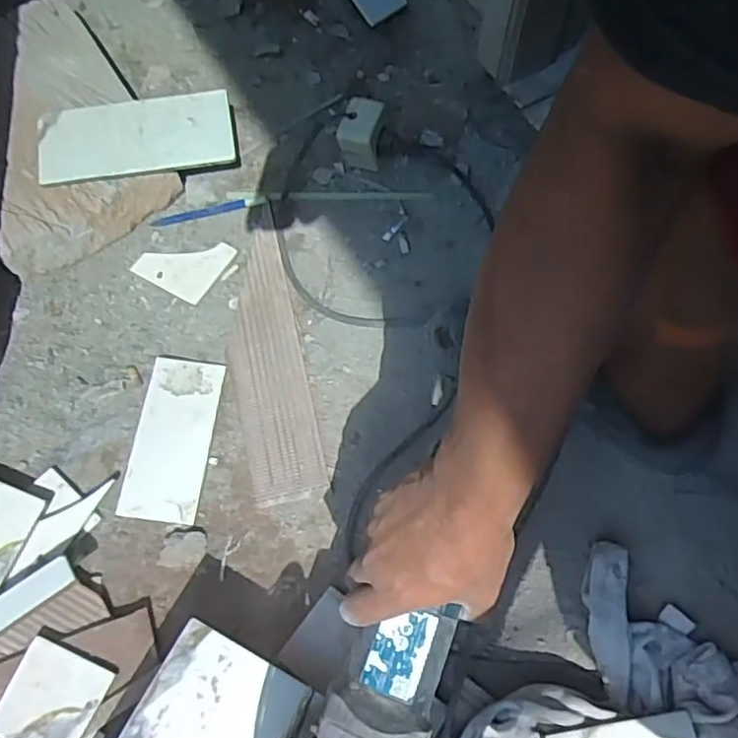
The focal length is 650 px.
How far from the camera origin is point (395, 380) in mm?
681

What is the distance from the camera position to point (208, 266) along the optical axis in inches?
29.16

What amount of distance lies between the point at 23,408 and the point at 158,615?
0.25 metres

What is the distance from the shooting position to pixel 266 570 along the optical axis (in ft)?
2.00

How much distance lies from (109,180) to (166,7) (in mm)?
357

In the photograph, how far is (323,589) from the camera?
0.60 metres

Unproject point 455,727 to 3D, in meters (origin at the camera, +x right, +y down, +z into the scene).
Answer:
(0.071, 0.295, 0.539)

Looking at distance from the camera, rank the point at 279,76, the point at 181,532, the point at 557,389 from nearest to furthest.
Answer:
the point at 557,389, the point at 181,532, the point at 279,76

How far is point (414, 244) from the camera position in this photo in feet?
2.42

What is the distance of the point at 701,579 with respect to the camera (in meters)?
0.58

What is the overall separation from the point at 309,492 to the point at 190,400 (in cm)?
15.9

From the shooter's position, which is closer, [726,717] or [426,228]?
[726,717]

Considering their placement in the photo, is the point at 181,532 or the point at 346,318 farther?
the point at 346,318

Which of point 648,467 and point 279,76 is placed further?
point 279,76

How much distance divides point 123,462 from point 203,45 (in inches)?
22.40

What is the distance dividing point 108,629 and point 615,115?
0.56m

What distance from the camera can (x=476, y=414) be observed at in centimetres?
38.6

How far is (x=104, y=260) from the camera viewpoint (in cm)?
73.8

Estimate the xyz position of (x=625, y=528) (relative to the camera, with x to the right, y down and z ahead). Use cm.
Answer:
(23.5, 14.6, 60.0)

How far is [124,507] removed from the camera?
628 mm

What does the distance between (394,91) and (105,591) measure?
2.181 feet

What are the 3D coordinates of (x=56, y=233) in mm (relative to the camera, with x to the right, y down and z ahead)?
(-324, -141, 677)

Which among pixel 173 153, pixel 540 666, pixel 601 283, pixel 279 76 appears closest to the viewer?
pixel 601 283
